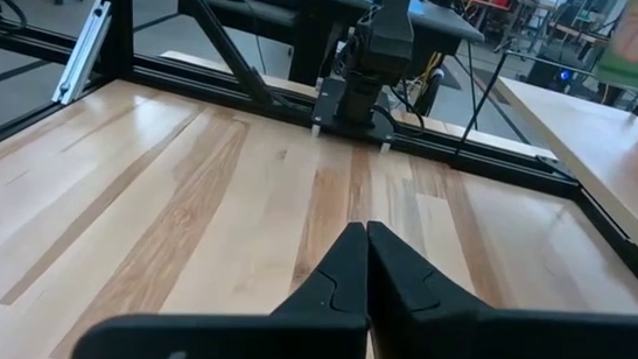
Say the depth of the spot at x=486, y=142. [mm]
636
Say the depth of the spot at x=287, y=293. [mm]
313
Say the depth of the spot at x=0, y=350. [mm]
230
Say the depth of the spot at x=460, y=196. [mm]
509
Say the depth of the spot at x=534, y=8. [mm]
4011
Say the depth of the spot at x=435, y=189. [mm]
509
